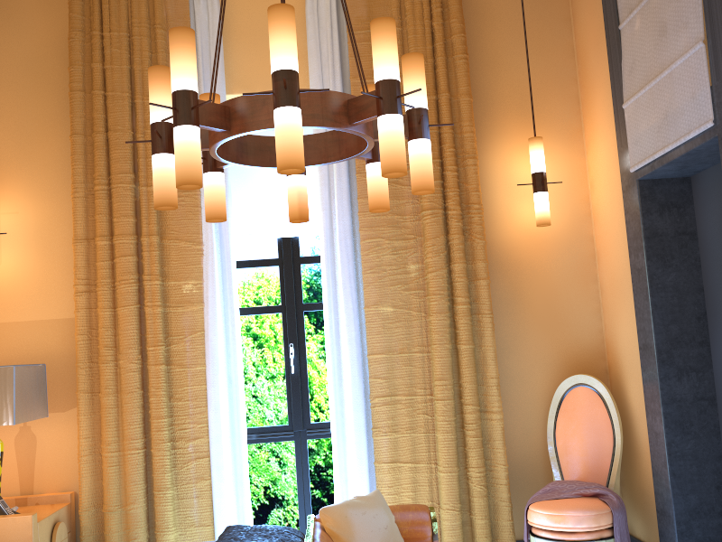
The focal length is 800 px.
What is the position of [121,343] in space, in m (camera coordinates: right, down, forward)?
(-1.36, 0.41, 4.54)

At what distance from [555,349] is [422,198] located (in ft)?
4.04

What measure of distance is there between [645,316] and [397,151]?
216 centimetres

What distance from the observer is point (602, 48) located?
4.63 m

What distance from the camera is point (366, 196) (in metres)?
4.76

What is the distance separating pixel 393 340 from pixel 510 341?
74cm

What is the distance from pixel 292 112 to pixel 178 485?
2.80m

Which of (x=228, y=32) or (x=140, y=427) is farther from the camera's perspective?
(x=228, y=32)

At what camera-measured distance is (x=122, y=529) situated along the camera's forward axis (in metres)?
4.45

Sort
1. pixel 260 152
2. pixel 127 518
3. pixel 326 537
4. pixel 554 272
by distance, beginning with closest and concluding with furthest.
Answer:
pixel 260 152
pixel 326 537
pixel 127 518
pixel 554 272

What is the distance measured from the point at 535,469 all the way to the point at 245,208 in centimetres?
240

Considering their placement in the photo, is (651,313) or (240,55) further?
(240,55)

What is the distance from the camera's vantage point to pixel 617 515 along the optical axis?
414 centimetres

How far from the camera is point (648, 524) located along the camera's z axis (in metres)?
4.43

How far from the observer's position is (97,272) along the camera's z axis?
15.0 feet

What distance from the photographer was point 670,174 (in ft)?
13.4

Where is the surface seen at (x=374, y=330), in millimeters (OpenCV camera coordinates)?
(77, 346, 4690)

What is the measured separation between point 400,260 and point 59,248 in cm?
204

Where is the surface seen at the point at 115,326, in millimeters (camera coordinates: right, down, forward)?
(-1405, 318, 4591)

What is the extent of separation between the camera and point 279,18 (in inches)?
98.8

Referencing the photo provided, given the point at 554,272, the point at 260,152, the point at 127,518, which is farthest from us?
the point at 554,272

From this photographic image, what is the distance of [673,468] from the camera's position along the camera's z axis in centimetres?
403

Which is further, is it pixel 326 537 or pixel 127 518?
pixel 127 518
